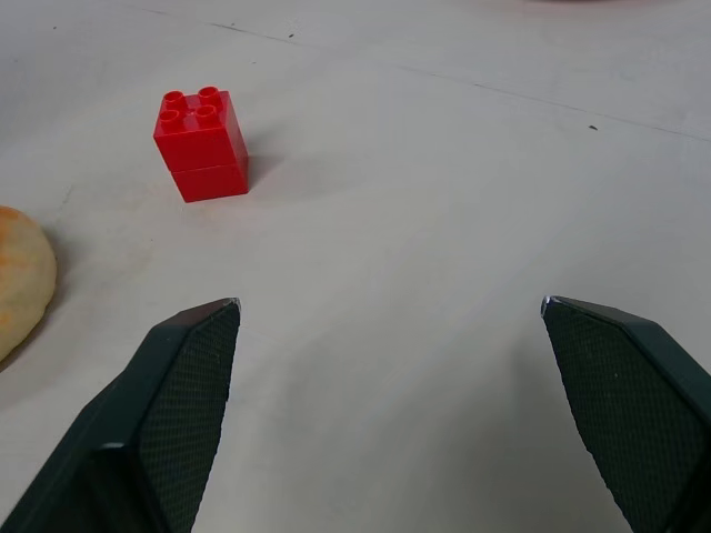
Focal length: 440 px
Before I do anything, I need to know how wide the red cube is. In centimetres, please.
~3.6 centimeters.
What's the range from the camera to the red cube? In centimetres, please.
~17.9 centimeters.
